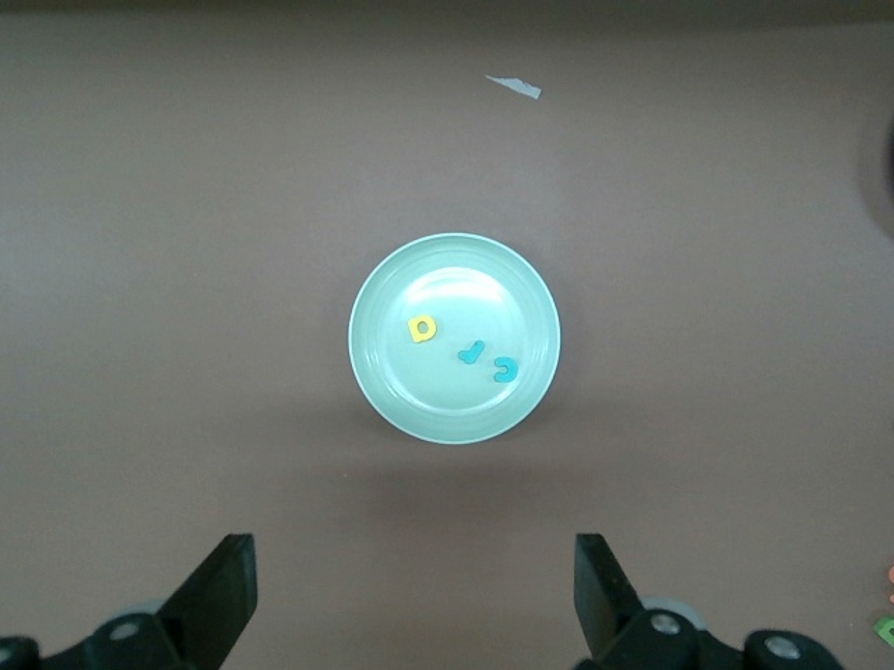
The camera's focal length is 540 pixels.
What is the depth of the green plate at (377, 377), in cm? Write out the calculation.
True size ≈ 19.8 cm
Edges: (348, 339), (560, 339)
Size in the image = 560 − 348 = 212 px
Depth = focal length × true size ÷ size in the image = 540 × 19.8 ÷ 212 = 50.4 cm
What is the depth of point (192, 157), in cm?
52.4
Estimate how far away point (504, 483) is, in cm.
53.7
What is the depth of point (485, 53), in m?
0.52
